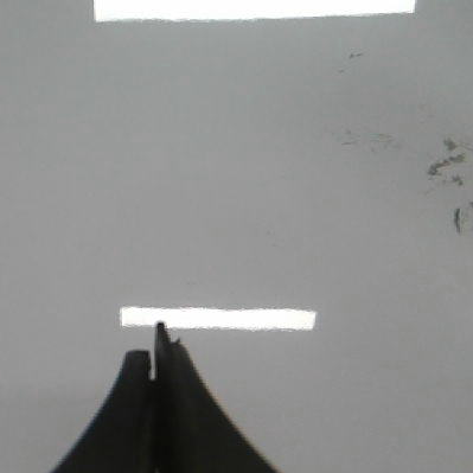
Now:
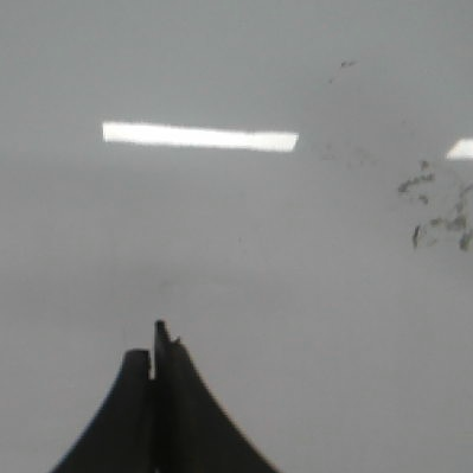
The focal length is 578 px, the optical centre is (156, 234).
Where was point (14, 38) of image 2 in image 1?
[35, 51]
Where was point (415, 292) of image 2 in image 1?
[469, 282]
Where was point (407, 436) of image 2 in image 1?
out of view
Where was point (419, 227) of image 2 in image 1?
[458, 210]
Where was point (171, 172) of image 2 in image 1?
[188, 166]
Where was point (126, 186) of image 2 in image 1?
[142, 182]
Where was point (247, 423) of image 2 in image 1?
[296, 452]
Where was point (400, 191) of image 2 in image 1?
[430, 174]
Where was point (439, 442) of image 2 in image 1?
out of view
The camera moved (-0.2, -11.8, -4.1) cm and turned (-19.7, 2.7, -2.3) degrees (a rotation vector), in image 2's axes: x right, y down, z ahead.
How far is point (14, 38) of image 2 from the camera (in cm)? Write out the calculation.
Match in image 1: (35, 51)
Lens distortion: small
With the camera's turn undone = (35, 51) rotated by (19.7, -2.7, 2.3) degrees = (-8, -217)
Shift in y = -217 - 38 = -255 px
Pixels from centre = -217 - 234 = -451 px
Depth = (focal length * move down - pixels from centre * move ahead) / shift = (578 * (-11.8) - (-451) * (-4.1)) / (-255) = (-6820.4 - 1849.1) / (-255) = -8669.5 / (-255) = 34.0 cm
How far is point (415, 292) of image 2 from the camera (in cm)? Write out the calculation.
Match in image 1: (469, 282)
Lens distortion: small
With the camera's turn undone = (469, 282) rotated by (19.7, -2.7, 2.3) degrees = (444, 93)
Shift in y = 93 - 292 = -199 px
Pixels from centre = 93 - 234 = -141 px
Depth = (focal length * move down - pixels from centre * move ahead) / shift = (578 * (-11.8) - (-141) * (-4.1)) / (-199) = (-6820.4 - 578.1) / (-199) = -7398.5 / (-199) = 37.2 cm
